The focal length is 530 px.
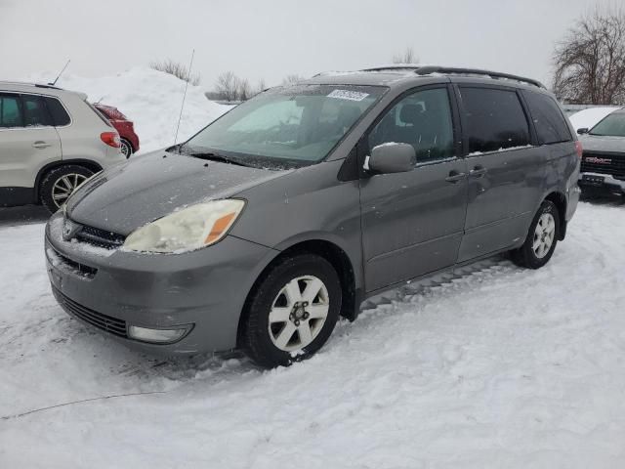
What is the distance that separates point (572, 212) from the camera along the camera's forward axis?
5.39 meters

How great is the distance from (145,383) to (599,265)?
4381mm

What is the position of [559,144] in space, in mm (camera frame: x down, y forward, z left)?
(-857, 4996, -2339)

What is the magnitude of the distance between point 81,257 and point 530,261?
3921 mm

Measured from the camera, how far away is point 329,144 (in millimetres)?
3295

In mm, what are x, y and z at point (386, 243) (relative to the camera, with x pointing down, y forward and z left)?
(60, 3432, -480)

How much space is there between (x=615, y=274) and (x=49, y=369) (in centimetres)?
472

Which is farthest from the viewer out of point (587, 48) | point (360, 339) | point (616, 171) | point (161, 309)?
point (587, 48)

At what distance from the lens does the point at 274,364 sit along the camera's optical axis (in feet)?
9.89

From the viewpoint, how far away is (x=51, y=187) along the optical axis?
20.2 feet

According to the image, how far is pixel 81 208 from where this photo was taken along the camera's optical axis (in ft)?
10.2

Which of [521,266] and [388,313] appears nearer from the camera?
[388,313]

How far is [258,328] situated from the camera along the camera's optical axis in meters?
2.85

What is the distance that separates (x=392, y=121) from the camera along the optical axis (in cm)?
347

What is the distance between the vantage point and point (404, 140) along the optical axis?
11.6ft

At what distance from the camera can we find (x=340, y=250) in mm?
3203

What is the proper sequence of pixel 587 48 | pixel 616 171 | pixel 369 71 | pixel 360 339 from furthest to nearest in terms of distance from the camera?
1. pixel 587 48
2. pixel 616 171
3. pixel 369 71
4. pixel 360 339

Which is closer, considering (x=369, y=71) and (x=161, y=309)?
(x=161, y=309)

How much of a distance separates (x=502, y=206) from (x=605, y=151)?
18.4ft

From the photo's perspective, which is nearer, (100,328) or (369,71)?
(100,328)

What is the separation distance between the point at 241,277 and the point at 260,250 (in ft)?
0.55

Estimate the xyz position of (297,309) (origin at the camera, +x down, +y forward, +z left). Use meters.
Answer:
(0.43, 3.03, 0.09)

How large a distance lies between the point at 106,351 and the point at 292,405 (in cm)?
124
